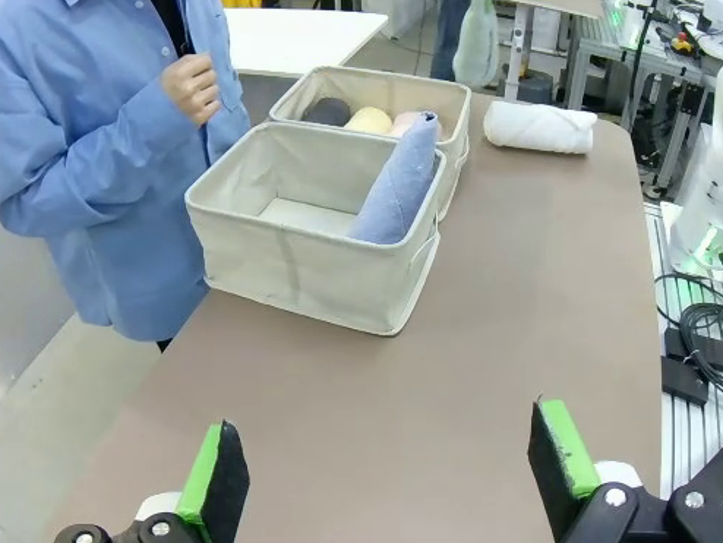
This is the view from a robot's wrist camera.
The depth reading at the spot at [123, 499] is 46.7 centimeters.
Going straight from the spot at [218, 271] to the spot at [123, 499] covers 31.1 centimeters.
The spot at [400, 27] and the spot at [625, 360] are 400.5 centimeters apart.
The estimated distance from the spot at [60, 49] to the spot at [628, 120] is 258.6 centimeters.
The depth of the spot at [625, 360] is 60.6 centimeters.
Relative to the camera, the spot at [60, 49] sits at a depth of 51.9 centimeters.
